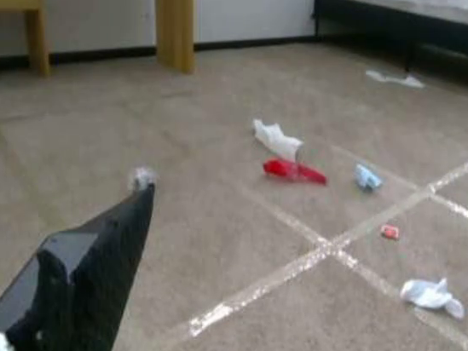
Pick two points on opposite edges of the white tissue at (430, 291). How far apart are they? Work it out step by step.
True span ≈ 12.7 cm
Edge pixels: (404, 283), (458, 300)
Span in the image = √((458 - 404)² + (300 - 283)²) = 57 px
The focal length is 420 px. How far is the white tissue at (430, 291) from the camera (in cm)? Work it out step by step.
Depth = focal length × true span / span in the image = 420 × 12.7 / 57 = 93.6 cm
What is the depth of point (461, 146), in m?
1.896
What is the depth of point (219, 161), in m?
1.524
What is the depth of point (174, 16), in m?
2.427
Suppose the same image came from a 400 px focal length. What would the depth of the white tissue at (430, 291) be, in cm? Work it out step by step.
Depth = focal length × true span / span in the image = 400 × 12.7 / 57 = 89.1 cm
